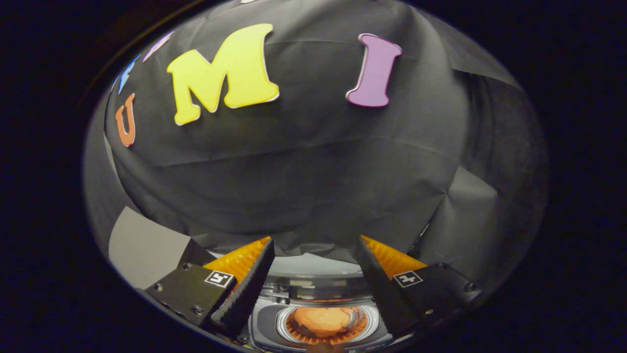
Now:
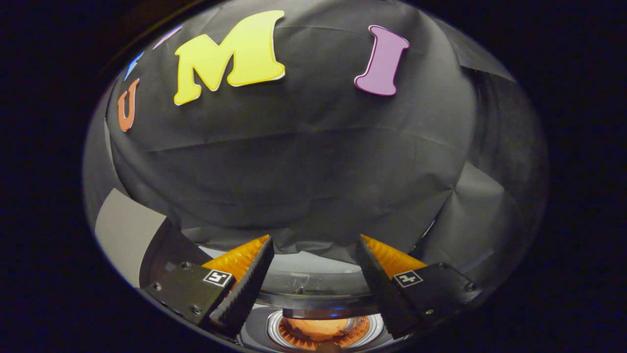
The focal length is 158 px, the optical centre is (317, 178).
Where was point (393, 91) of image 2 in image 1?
[385, 102]
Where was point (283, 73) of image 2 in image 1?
[277, 94]
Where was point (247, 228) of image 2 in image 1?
[252, 233]
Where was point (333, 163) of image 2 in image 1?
[330, 174]
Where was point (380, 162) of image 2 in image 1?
[375, 170]
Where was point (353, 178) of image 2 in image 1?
[350, 185]
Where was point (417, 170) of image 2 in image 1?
[411, 177]
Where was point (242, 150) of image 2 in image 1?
[244, 165]
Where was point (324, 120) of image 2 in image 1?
[319, 135]
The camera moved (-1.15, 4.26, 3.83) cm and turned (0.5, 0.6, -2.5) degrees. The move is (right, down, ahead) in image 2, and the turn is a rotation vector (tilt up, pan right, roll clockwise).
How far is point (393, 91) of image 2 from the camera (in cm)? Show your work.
In image 1: (385, 102)
Lens distortion: too large to triangulate
Estimated depth ≈ 33.9 cm
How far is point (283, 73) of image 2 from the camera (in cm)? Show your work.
In image 1: (277, 94)
Lens distortion: too large to triangulate
Estimated depth ≈ 29.2 cm
